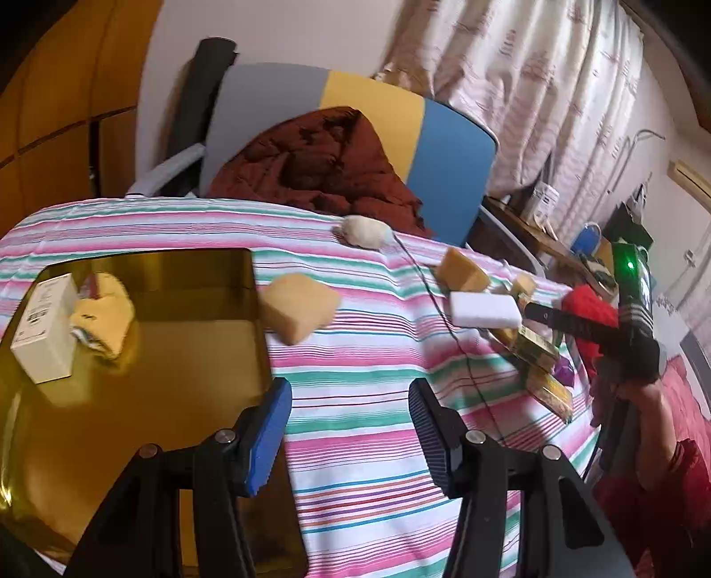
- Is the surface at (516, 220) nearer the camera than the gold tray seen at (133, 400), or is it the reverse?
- the gold tray seen at (133, 400)
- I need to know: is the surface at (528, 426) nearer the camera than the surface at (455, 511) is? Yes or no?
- no
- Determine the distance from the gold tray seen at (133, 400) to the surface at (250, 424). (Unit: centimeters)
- 16.4 cm
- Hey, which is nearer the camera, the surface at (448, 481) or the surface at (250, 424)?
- the surface at (448, 481)
